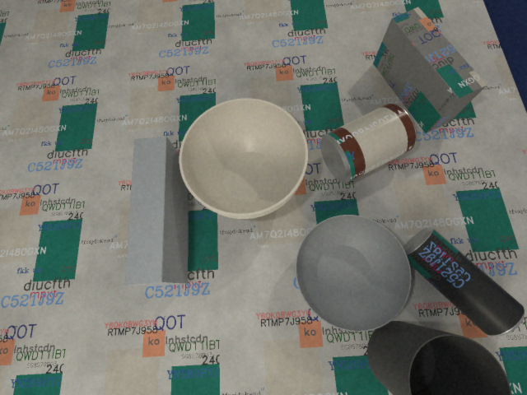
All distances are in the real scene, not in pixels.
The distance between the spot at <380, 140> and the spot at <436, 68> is 0.122 metres.
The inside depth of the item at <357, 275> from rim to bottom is 0.047 metres.
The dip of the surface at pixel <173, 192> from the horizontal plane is 90°.
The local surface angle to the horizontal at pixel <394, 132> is 24°.
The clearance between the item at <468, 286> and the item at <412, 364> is 0.048 metres.
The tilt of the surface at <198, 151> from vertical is 23°.
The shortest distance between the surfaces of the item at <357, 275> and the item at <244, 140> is 0.047 metres.
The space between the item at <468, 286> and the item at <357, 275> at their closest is 0.007 metres.
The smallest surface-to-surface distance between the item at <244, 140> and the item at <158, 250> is 0.014 metres.
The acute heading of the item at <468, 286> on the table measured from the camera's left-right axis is 47°.
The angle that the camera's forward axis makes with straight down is 18°.
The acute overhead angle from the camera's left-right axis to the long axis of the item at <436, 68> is 64°.
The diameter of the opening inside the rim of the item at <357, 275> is 0.134 metres.
